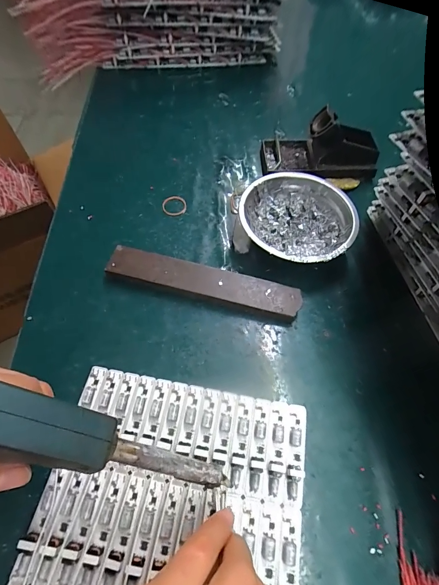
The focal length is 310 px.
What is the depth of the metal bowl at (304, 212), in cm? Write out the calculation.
Edges: (235, 219), (359, 220)
Real span: about 13.9 cm
Span in pixels = sqrt((359 - 235)^2 + (220 - 219)^2) = 124 px
Distance = focal length * real span / span in pixels = 310 * 13.9 / 124 = 34.8 cm
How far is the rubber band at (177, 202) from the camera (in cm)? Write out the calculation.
Edges: (161, 206), (187, 206)
Real span: about 3.2 cm
Span in pixels = 187 - 161 = 26 px
Distance = focal length * real span / span in pixels = 310 * 3.2 / 26 = 38.2 cm
